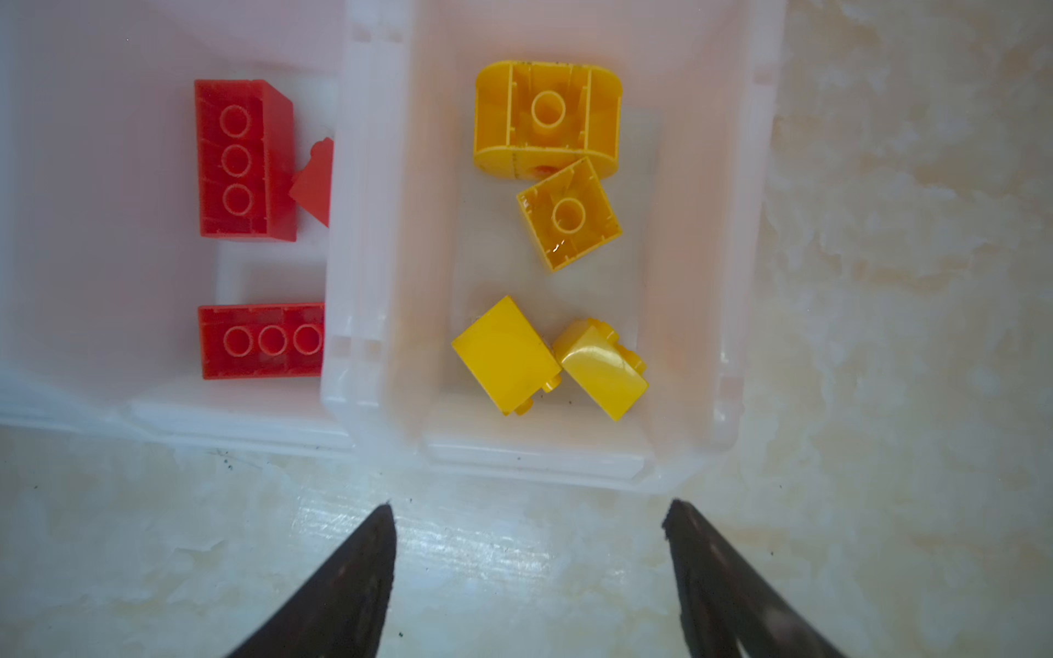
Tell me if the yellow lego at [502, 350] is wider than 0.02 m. yep
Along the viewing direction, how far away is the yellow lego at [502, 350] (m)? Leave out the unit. 0.158
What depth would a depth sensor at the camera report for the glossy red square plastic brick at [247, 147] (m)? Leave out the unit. 0.167
